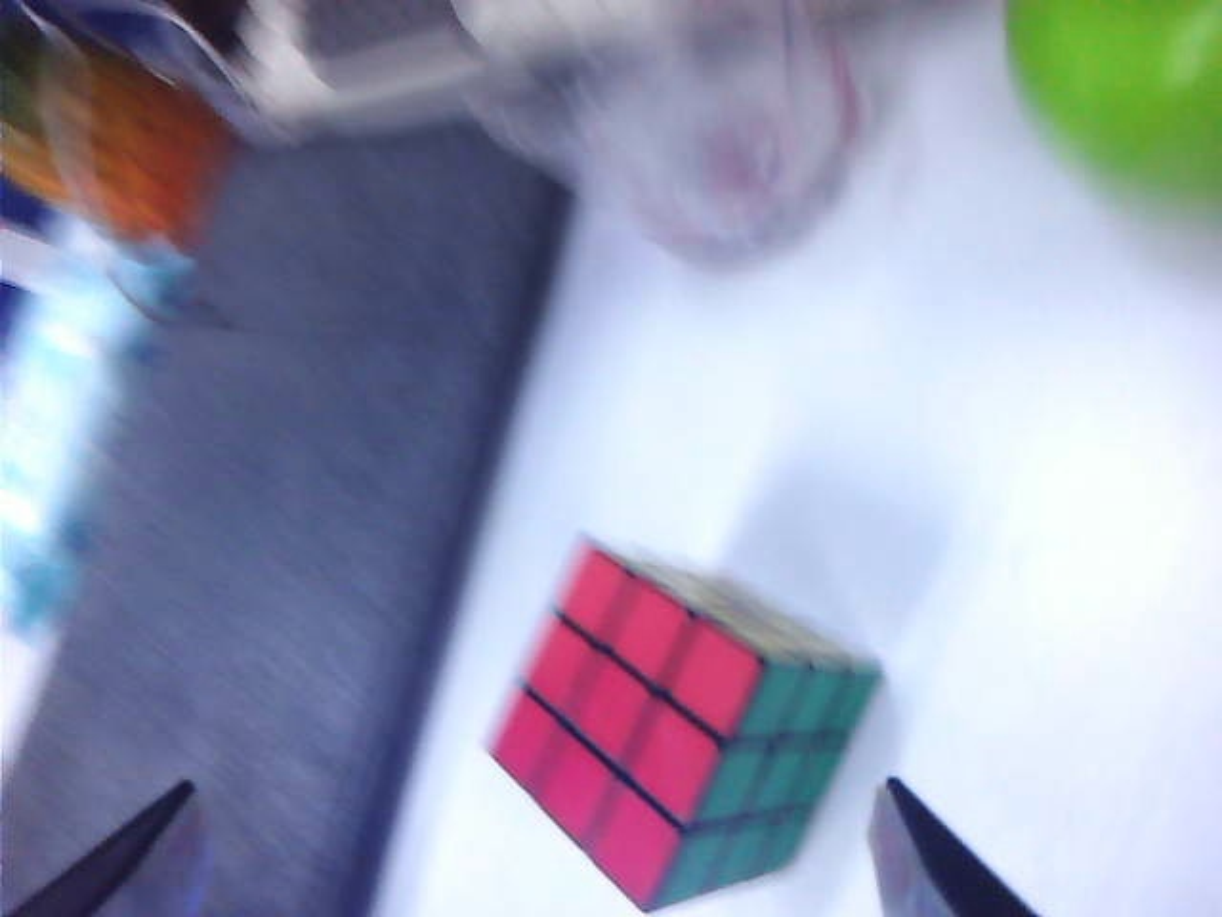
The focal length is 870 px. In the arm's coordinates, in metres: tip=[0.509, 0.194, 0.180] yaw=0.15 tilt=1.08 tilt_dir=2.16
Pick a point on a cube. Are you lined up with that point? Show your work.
Cube: at (680, 721)
Spot straight below the gripper: (972, 803)
Error right in the picture ≈ -0.040 m
Error up in the picture ≈ 0.015 m
Picture right, in the arm's axes = (cos(yaw), sin(yaw)) = (cos(0.15), sin(0.15)) = (0.989, 0.149)
Picture up, in the arm's axes = (-sin(yaw), cos(yaw)) = (-0.149, 0.989)
Move = error right * picture right + error up * picture up = -0.040 * (0.989, 0.149) + 0.015 * (-0.149, 0.989) = (-0.042, 0.009) m
New position = tip + move = (0.509, 0.194) + (-0.042, 0.009) = (0.467, 0.203) m
Distance to move = sqrt((-0.042)^2 + 0.009^2) = 0.043 m
Lined up (within 0.02 m)? 0.043 >= 0.02, so no
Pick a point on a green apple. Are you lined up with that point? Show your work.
Green apple: at (1121, 75)
Spot straight below the gripper: (972, 803)
Error right in the picture ≈ 0.063 m
Error up in the picture ≈ 0.125 m
Picture right, in the arm's axes = (cos(yaw), sin(yaw)) = (cos(0.15), sin(0.15)) = (0.989, 0.149)
Picture up, in the arm's axes = (-sin(yaw), cos(yaw)) = (-0.149, 0.989)
Move = error right * picture right + error up * picture up = 0.063 * (0.989, 0.149) + 0.125 * (-0.149, 0.989) = (0.044, 0.133) m
New position = tip + move = (0.509, 0.194) + (0.044, 0.133) = (0.553, 0.327) m
Distance to move = sqrt(0.044^2 + 0.133^2) = 0.140 m
Lined up (within 0.02 m)? 0.140 >= 0.02, so no
